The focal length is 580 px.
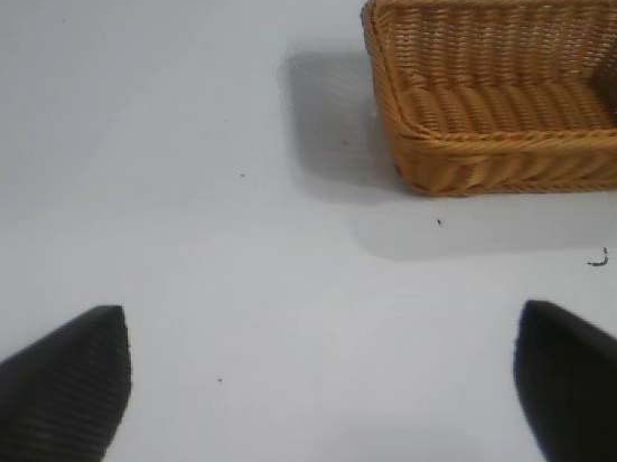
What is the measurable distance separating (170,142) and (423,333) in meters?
0.24

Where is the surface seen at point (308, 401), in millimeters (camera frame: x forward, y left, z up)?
(342, 0, -100)

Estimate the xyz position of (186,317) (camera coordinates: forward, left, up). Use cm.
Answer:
(36.8, 7.7, -5.4)

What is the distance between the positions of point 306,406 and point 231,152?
0.689 feet

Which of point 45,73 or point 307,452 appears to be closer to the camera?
point 307,452

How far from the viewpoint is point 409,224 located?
0.42 meters

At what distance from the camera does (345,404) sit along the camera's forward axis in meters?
0.34

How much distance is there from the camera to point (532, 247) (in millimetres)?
418

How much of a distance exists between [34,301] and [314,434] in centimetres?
19.1

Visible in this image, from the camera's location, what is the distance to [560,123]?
48.6 centimetres

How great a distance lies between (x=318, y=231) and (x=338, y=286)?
48 mm

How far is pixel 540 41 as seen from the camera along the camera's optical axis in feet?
1.64

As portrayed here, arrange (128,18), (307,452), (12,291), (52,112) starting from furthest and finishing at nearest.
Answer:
(128,18) > (52,112) > (12,291) > (307,452)

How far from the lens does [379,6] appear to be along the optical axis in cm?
45.8

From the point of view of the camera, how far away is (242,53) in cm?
53.8

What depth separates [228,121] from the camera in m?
0.48

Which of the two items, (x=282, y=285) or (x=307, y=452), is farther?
(x=282, y=285)
